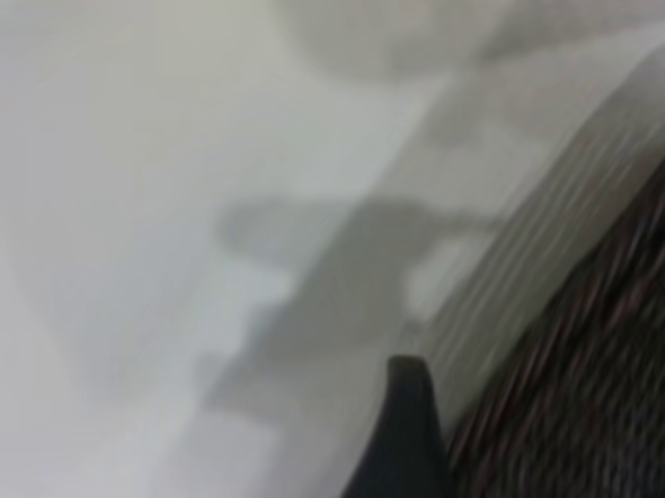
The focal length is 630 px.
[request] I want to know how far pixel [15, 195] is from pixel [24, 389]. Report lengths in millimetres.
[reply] Roughly 84 mm
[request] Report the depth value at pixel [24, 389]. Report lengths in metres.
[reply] Roughly 0.279 m
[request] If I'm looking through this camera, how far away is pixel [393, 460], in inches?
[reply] Roughly 3.5 in
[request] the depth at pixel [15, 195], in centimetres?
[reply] Roughly 27.8 cm
